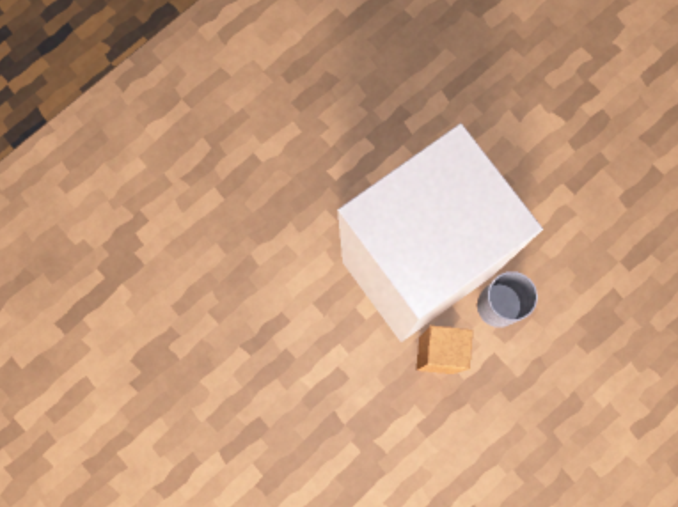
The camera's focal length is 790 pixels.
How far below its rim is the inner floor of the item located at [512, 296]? 56 mm
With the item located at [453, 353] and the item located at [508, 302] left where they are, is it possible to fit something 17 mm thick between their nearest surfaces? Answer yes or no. Yes
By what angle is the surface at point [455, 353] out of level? 0 deg
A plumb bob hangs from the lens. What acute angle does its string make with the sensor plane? 79 deg
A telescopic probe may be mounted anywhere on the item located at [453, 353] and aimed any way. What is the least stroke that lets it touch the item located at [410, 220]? 5 mm
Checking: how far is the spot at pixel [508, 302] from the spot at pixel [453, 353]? 127 mm
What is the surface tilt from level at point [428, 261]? 0 deg
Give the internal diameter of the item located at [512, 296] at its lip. 35 mm
